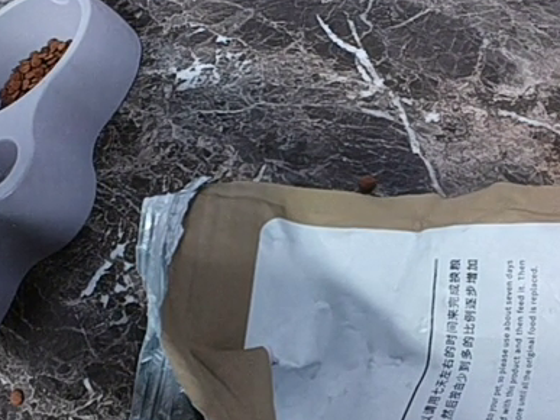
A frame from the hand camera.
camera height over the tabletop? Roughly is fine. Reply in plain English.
It's 23 centimeters up.

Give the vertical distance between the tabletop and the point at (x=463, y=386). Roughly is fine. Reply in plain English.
It's 10 centimeters up.

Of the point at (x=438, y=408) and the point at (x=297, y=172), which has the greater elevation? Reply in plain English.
The point at (x=438, y=408) is higher.

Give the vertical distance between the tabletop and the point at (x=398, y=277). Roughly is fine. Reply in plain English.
Its height is 9 centimeters.

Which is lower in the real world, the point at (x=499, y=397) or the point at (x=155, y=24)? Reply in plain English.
The point at (x=155, y=24) is lower.

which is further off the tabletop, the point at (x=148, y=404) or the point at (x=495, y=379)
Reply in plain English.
It's the point at (x=495, y=379).

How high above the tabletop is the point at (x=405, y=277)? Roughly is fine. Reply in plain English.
It's 10 centimeters up.

